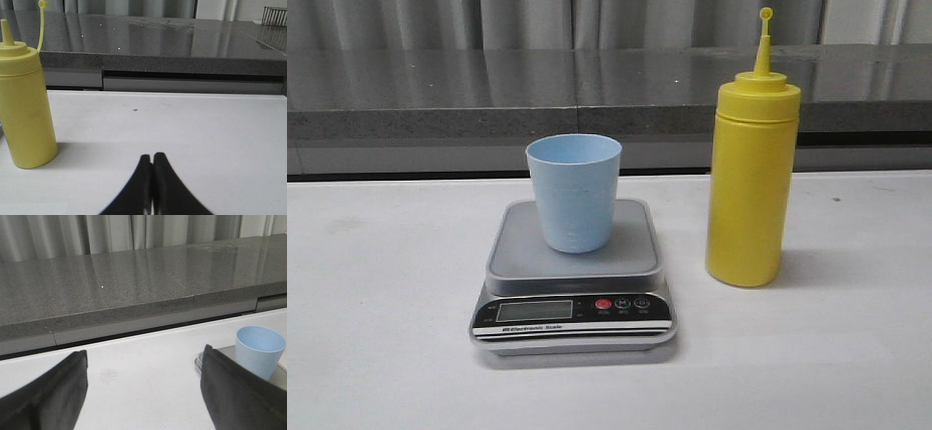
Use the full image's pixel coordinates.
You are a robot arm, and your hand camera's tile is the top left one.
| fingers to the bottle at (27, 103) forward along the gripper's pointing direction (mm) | 184 |
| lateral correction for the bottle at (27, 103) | left |
